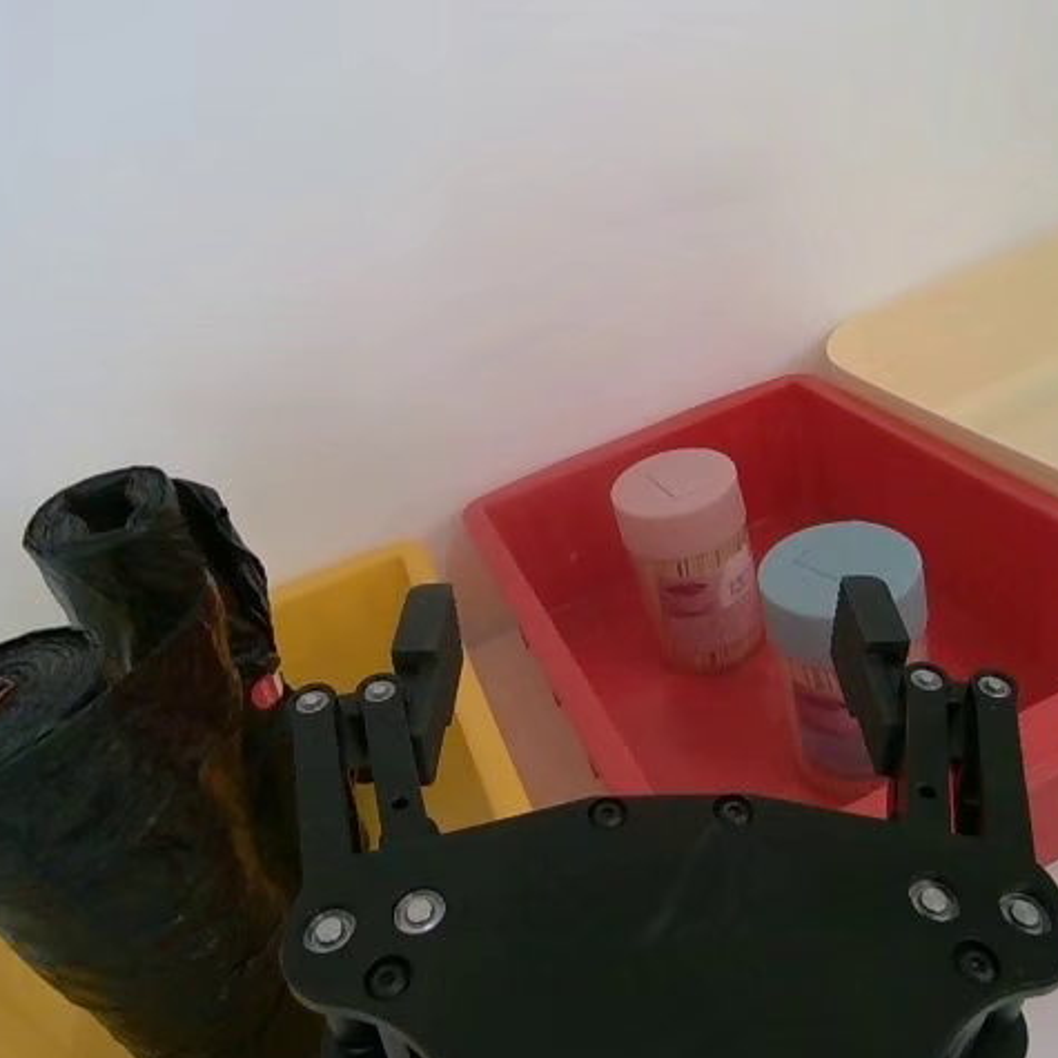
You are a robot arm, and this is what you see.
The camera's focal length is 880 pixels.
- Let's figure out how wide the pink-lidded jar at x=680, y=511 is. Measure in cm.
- ~4.6 cm
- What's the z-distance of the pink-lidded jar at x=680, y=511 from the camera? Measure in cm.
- ~33.1 cm
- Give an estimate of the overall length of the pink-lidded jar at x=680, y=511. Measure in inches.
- ~3.7 in
